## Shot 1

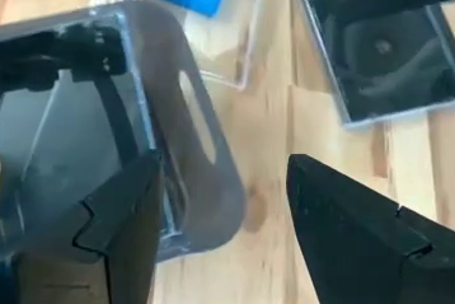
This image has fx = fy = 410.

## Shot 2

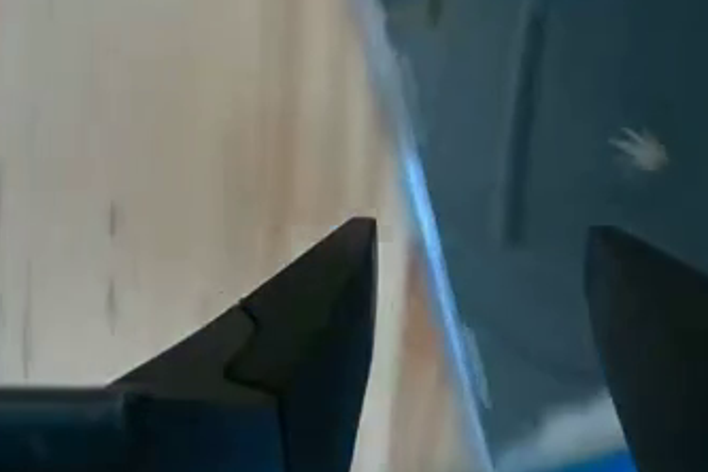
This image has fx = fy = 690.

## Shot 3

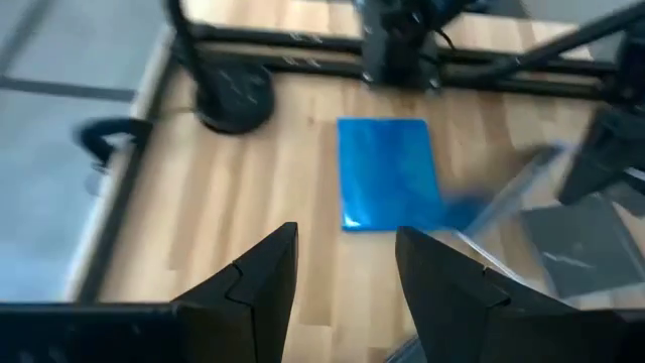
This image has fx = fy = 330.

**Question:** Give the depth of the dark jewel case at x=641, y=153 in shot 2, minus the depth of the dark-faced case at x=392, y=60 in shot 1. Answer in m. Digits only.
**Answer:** -0.172

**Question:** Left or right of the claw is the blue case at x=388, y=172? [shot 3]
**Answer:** right

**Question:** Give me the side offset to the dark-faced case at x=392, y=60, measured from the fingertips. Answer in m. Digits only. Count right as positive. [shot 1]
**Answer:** +0.161

